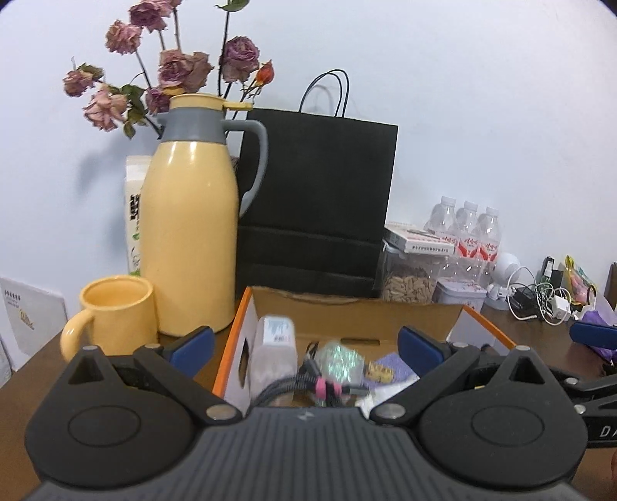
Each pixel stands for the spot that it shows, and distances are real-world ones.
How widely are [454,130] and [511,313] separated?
1.448 feet

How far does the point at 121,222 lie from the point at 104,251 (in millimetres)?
96

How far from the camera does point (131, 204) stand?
1.239 ft

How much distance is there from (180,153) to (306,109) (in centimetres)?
30.9

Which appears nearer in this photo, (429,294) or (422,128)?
(429,294)

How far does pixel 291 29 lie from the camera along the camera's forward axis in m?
0.459

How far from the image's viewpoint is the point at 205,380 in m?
0.279

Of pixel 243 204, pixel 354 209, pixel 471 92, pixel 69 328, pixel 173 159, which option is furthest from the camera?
pixel 471 92

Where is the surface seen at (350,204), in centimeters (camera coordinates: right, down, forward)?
(7.1, -8.6, 45.9)

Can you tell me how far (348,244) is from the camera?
0.475 metres

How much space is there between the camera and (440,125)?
1.719 feet

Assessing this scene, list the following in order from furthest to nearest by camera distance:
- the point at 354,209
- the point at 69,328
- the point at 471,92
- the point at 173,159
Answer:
the point at 471,92
the point at 354,209
the point at 173,159
the point at 69,328

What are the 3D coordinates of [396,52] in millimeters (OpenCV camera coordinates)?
(191, -436, 476)

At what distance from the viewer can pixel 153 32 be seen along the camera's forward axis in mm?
433

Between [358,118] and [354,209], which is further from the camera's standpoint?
[358,118]

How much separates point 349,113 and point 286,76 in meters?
0.149

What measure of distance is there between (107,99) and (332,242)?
42.5cm

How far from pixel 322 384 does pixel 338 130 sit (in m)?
0.372

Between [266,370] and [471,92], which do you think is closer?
[266,370]

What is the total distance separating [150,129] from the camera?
51.1 centimetres

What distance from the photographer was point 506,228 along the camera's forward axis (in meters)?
0.590

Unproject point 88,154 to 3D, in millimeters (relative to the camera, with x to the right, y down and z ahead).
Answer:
(-527, -249, 515)

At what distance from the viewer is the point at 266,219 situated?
46.8 cm
